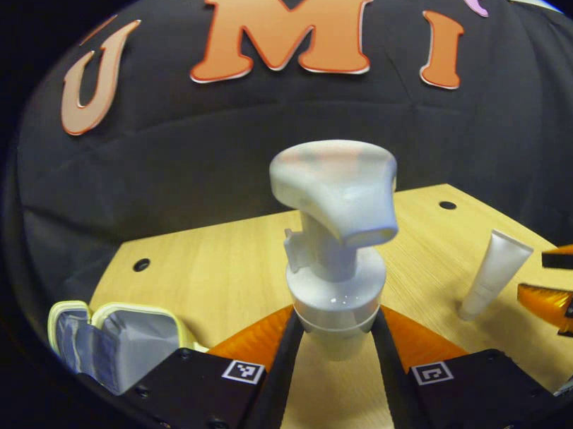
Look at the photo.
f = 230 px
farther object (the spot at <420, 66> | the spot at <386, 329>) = spot at <420, 66>
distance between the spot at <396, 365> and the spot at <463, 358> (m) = 0.029
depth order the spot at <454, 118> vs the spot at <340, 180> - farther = spot at <454, 118>
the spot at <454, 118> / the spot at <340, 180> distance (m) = 0.574
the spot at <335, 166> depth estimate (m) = 0.070
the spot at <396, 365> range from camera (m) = 0.066
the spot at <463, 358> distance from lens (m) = 0.049
